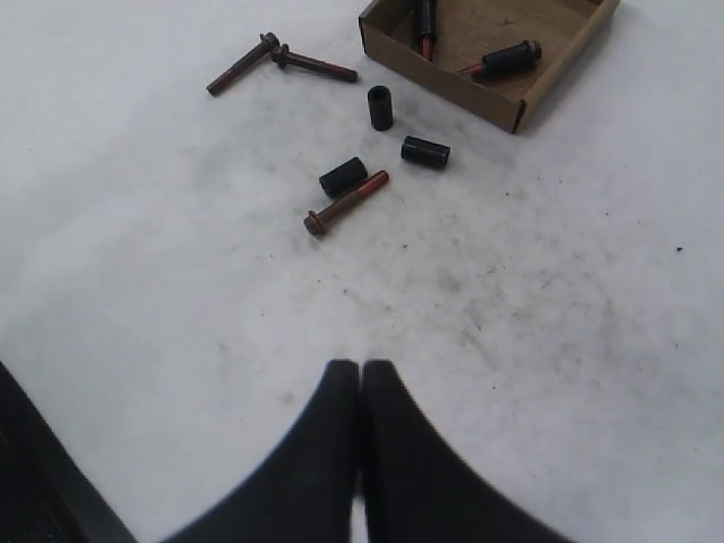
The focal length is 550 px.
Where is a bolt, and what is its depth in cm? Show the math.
Location: (347, 203)
Opposite edges: (306, 229), (387, 182)
Size in the image = sqrt((387 - 306)^2 + (229 - 182)^2) = 94 px
Actual size: about 7.3 cm
Depth = focal length * actual size / size in the image = 550 * 7.3 / 94 = 42.7 cm
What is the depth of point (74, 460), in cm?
36.3
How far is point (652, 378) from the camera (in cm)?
34.5
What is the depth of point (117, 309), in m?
0.404
